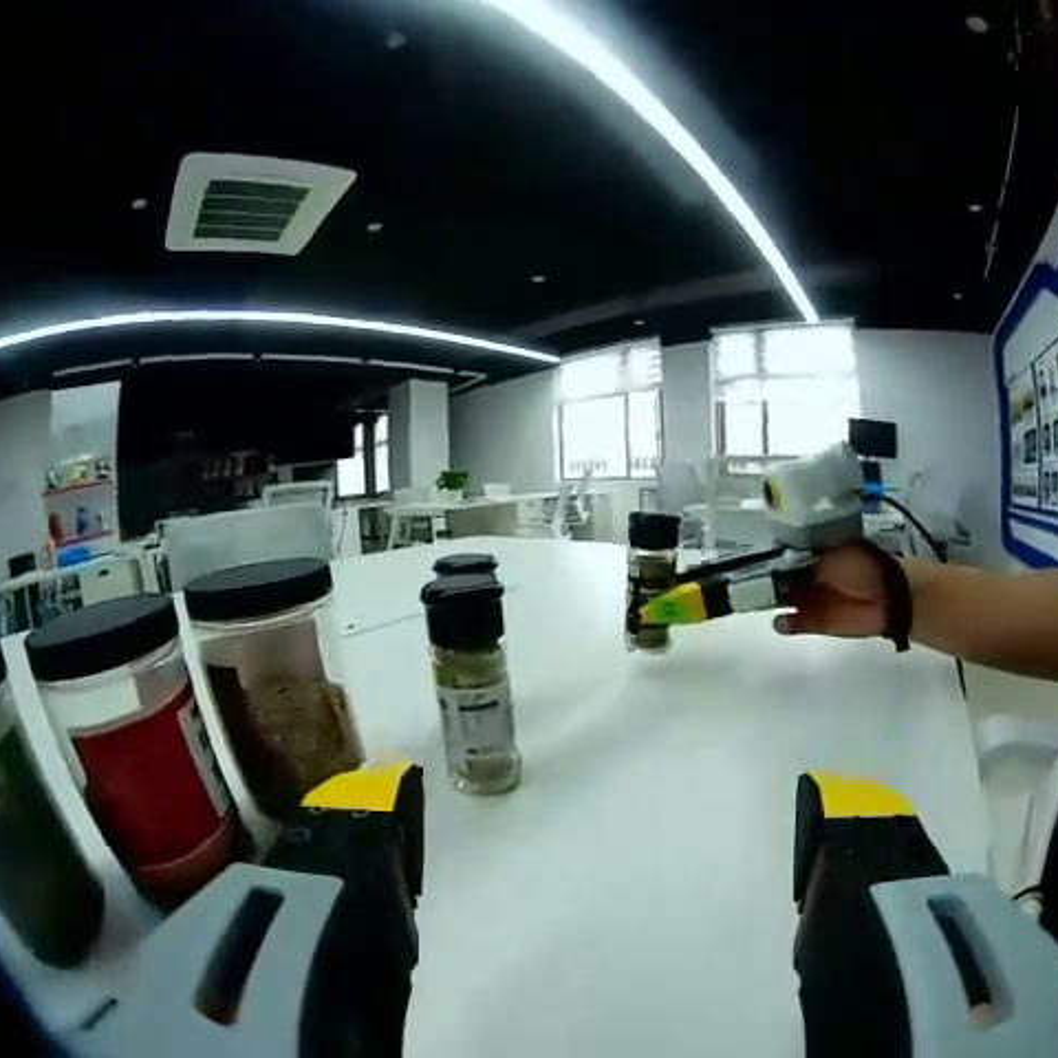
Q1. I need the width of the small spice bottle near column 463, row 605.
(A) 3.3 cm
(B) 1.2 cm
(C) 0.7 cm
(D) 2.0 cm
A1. (A)

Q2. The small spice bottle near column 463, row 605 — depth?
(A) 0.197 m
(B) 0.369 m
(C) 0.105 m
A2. (A)

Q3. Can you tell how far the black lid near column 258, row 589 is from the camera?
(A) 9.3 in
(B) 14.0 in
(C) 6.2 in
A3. (C)

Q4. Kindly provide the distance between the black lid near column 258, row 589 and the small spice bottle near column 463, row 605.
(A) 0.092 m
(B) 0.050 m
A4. (A)

